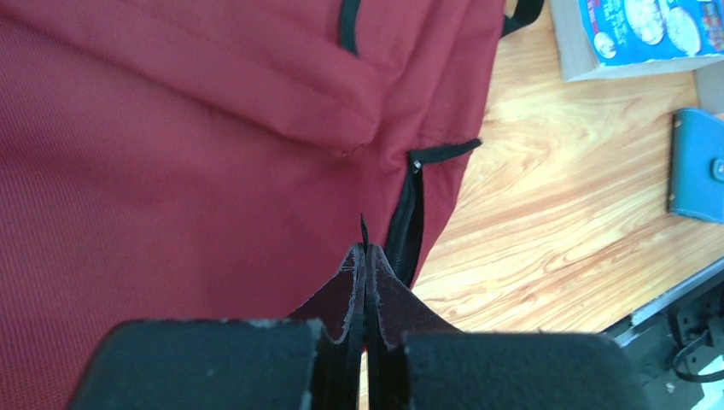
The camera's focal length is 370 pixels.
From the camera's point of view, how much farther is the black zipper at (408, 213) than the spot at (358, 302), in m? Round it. 0.12 meters
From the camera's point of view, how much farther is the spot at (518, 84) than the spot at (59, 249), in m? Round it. 0.13 meters
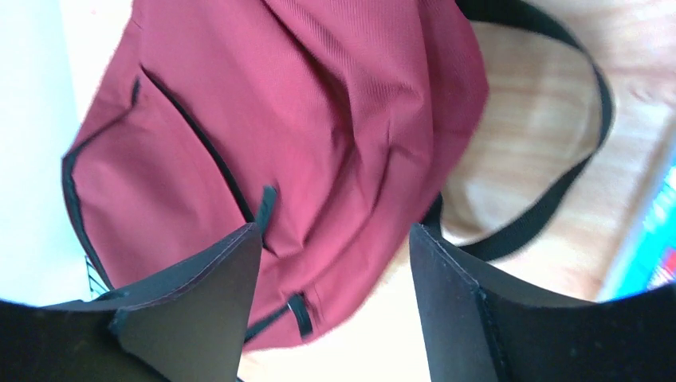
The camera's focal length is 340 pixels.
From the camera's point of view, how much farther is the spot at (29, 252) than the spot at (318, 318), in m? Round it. 0.33 meters
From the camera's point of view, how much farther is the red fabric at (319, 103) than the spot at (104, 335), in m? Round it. 0.14 meters
